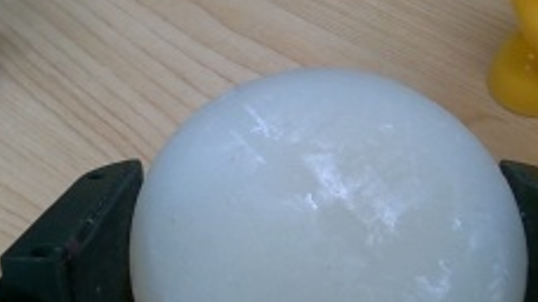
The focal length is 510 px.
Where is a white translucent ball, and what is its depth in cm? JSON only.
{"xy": [329, 241], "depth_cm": 7.6}
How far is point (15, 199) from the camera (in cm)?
15.6
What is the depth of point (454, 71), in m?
0.170
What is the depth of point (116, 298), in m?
0.084
